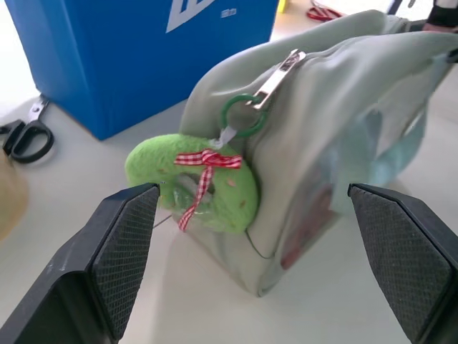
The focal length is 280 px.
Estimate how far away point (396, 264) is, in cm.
7.4
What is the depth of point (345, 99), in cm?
13.0
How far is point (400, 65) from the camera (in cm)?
14.5
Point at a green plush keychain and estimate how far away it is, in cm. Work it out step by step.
Pixel: (175, 160)
Endpoints: (191, 136), (237, 232)
Size in pixels = sqrt((237 - 191)^2 + (232 - 136)^2) = 106 px
Actual size ≈ 6.0 cm
Distance from the camera = focal length * actual size / size in pixels = 280 * 6.0 / 106 = 15.8 cm
